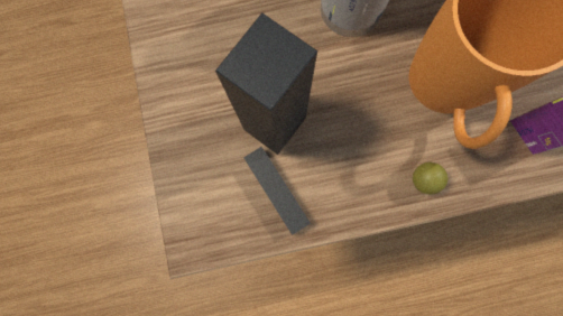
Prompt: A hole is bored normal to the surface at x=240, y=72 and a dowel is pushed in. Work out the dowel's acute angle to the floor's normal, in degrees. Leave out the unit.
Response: 0

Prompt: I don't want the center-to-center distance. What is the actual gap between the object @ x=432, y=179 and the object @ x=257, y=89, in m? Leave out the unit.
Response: 0.123

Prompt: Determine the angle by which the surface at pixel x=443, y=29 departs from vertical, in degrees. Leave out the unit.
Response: 1

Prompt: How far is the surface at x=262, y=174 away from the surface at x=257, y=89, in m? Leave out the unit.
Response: 0.150

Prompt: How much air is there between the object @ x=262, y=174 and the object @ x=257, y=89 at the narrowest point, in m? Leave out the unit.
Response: 0.004

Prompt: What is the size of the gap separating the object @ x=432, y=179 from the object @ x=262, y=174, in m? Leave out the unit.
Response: 0.111

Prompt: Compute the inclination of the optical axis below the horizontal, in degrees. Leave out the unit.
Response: 80

